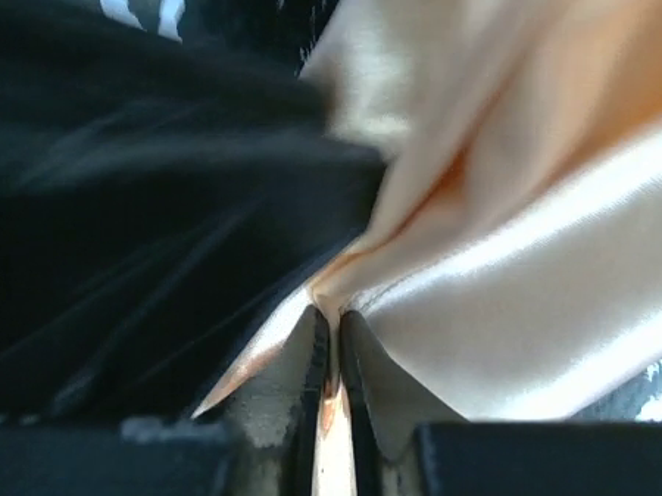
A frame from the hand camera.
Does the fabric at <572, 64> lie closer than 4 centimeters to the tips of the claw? nope
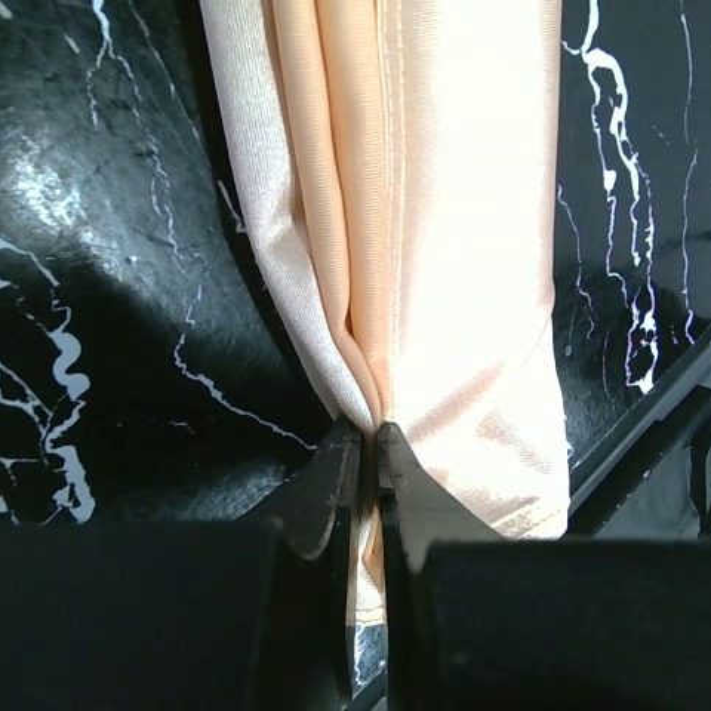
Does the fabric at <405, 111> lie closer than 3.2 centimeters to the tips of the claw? nope
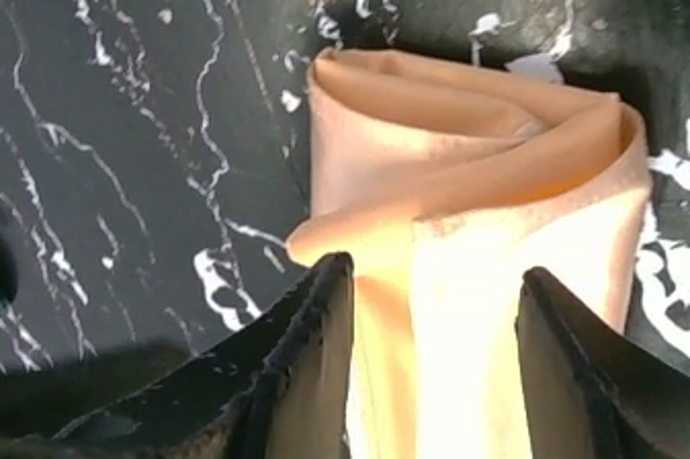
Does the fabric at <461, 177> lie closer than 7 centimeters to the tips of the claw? yep
